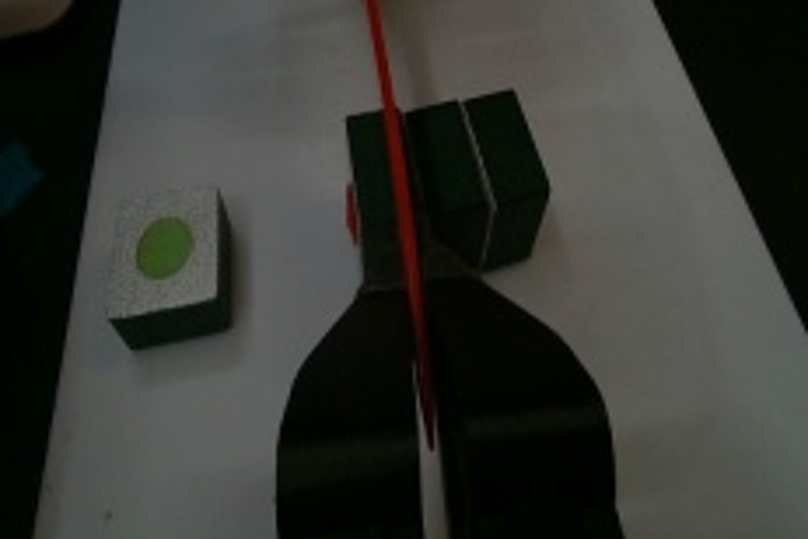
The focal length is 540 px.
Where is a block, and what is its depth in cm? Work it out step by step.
Position in the image: (169, 267)
Endpoints: (113, 267), (229, 267)
Apparent span = 229 - 113 = 116 px
Actual span ~ 3.7 cm
Distance from the camera = focal length * actual span / apparent span = 540 * 3.7 / 116 = 17.2 cm
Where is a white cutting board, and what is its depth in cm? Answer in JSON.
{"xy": [243, 57], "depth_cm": 24.0}
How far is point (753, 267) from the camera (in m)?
0.20
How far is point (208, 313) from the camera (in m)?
0.18
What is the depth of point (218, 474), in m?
0.17
